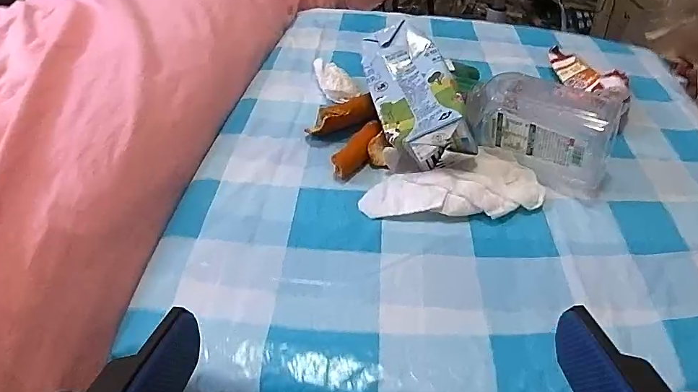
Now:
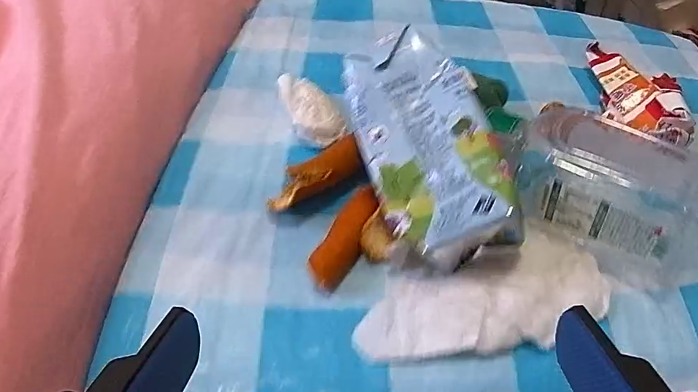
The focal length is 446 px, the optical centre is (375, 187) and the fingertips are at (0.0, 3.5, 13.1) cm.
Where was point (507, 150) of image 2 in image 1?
[468, 98]
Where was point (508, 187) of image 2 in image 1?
[461, 106]
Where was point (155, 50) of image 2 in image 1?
[223, 40]
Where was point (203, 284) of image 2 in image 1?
[257, 175]
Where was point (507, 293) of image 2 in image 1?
[464, 181]
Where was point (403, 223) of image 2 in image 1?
[395, 135]
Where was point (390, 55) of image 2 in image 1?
[390, 38]
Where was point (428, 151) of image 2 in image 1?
[412, 93]
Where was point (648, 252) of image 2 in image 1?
[569, 161]
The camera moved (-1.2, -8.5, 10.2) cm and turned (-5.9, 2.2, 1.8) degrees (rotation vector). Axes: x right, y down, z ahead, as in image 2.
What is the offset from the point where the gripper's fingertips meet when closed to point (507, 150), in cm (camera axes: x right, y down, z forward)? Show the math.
In image 1: (468, 98)
Lens distortion: small
Without the rotation = (468, 98) rotated by (5.9, -2.2, -1.8) degrees = (449, 47)
Parallax in y = 47 - 150 = -103 px
Pixels from centre = 47 - 187 = -140 px
Depth = (focal length · move down - pixels from centre · move ahead) / parallax = (446 · (-8.5) - (-140) · 10.2) / (-103) = (-3791 - (-1428)) / (-103) = -2363 / (-103) = 22.9 cm
Right of the camera ≈ 7.0 cm
Down from the camera ≈ -2.0 cm
From the fingertips = (right, down, depth) - fingertips = (7.0, -2.0, 22.9) - (0.0, 3.5, 13.1) = (7.0, -5.5, 9.8) cm
Between the fingers? no
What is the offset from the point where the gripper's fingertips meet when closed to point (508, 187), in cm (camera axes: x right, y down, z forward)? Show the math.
In image 1: (461, 106)
Lens distortion: small
Without the rotation = (461, 106) rotated by (5.9, -2.2, -1.8) degrees = (442, 56)
Parallax in y = 56 - 187 = -131 px
Pixels from centre = 56 - 187 = -131 px
Depth = (focal length · move down - pixels from centre · move ahead) / parallax = (446 · (-8.5) - (-131) · 10.2) / (-131) = (-3791 - (-1336.2)) / (-131) = -2454.8 / (-131) = 18.7 cm
Right of the camera = (x - centre x) · depth / focal length = (508 - 375) · 18.7 / 446 = 5.6 cm
Down from the camera = (y - centre y) · depth / focal length = (187 - 187) · 18.7 / 446 = 0.0 cm
From the fingertips = (right, down, depth) - fingertips = (5.6, 0.0, 18.7) - (0.0, 3.5, 13.1) = (5.6, -3.5, 5.6) cm
Between the fingers? no
